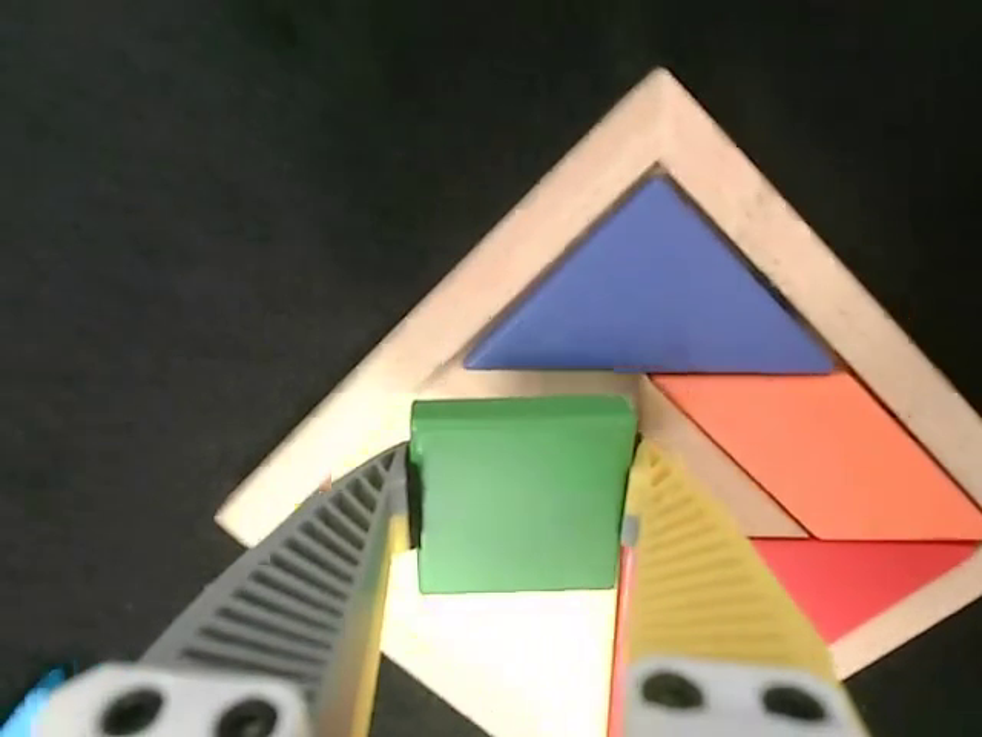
Question: If the items were listed from top to bottom as they appear in the image, would the blue triangle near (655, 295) come before the green square?
Answer: yes

Question: Measured horizontally, which side edge of the photo is a longer distance from the blue triangle: left or right?
Answer: left

Question: If pixels are streamed from the bottom row upward, does the blue triangle arrive before the green square?
Answer: no

Question: If a curtain were drawn across the photo starting from the left edge, would the blue triangle be hidden before the centre is?
Answer: no

